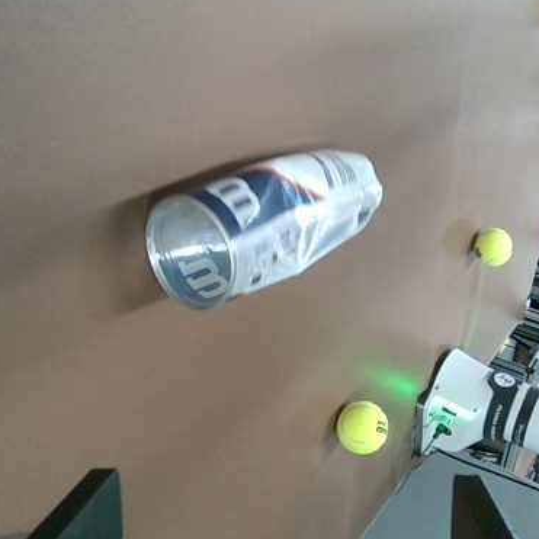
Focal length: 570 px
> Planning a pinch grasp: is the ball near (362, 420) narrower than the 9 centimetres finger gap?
yes
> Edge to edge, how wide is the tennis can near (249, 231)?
I'd say 8.4 centimetres.
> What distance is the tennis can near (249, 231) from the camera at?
The tennis can near (249, 231) sits about 38.0 centimetres away.
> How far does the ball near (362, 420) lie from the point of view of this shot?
I'd estimate 70.3 centimetres.
